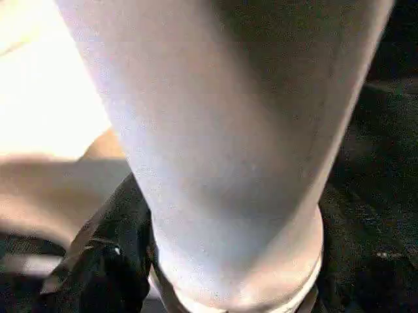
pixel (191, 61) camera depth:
0.040 m
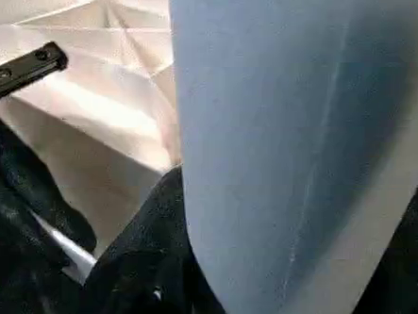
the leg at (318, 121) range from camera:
0.046 m
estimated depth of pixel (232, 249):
0.063 m
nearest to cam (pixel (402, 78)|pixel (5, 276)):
pixel (402, 78)
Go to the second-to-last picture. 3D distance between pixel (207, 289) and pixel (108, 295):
0.028 m
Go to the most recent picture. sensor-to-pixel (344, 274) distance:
0.062 m
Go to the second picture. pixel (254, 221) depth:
0.057 m
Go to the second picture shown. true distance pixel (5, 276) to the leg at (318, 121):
0.178 m
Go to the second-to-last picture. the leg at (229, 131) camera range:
0.046 m
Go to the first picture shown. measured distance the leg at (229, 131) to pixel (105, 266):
0.047 m
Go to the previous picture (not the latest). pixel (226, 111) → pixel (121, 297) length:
0.059 m
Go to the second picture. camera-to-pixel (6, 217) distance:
0.189 m
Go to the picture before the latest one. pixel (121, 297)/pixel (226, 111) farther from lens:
pixel (121, 297)
